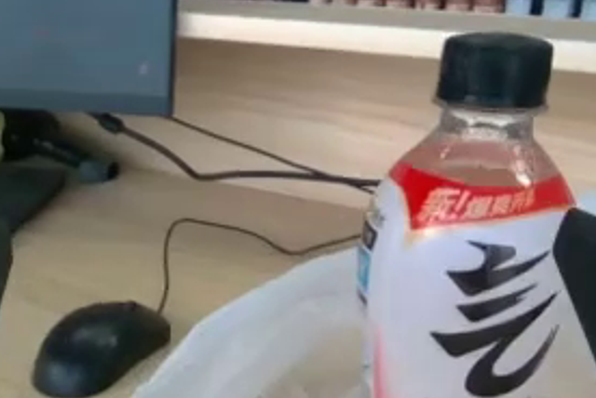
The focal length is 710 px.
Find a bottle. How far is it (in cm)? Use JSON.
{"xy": [463, 293], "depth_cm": 18.7}
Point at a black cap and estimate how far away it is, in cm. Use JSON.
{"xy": [495, 65], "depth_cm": 17.4}
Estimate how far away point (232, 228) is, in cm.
59.4
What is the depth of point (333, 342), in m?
0.334
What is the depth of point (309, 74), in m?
0.593
